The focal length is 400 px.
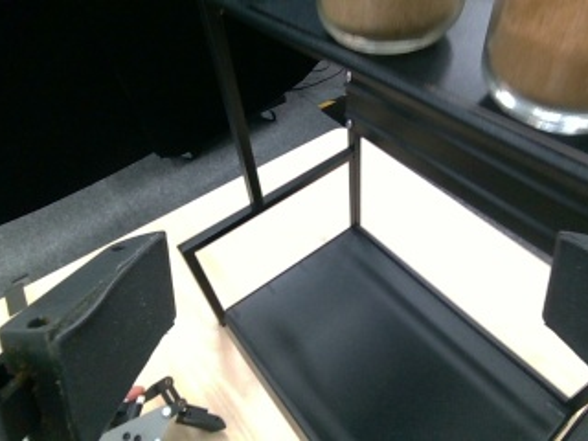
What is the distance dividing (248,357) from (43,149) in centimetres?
115.8

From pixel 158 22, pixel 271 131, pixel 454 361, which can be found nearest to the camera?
pixel 454 361

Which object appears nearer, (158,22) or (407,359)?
(407,359)

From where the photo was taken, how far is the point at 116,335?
0.243ft

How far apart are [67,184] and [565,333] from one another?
149.8 cm

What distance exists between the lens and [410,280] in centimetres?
42.3

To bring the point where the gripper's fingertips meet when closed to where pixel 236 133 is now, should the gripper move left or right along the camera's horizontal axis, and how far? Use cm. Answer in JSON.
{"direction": "left", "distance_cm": 5.8}

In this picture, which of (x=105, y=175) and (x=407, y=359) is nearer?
(x=407, y=359)

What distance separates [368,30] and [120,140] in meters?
1.363

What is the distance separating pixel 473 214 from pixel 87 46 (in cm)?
114.4

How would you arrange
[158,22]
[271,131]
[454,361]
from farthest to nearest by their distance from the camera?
[271,131], [158,22], [454,361]

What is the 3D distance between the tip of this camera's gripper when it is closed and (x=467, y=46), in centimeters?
10.9

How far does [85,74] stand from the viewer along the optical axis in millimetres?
1189

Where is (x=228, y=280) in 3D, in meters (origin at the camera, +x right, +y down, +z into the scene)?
(-0.075, 0.069, 0.470)

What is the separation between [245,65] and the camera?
5.290 ft

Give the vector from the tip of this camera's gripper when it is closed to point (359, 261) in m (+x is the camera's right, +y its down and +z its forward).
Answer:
(0.057, 0.040, 0.336)

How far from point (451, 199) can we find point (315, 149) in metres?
0.219

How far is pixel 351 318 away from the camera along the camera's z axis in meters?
0.401

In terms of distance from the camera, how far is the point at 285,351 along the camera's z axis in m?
0.385

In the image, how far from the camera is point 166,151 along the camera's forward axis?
1.482 meters

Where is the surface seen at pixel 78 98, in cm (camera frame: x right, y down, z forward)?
(-63.1, -35.9, 121.4)

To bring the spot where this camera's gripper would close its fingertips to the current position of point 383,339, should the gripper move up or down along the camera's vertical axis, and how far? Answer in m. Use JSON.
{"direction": "down", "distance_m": 0.109}

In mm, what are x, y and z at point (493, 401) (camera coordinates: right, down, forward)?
(172, 157, 332)

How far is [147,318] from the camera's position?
0.086 m

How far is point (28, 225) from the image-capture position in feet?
4.865

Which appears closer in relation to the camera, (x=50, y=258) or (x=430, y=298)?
(x=430, y=298)

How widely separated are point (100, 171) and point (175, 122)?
11.87 inches
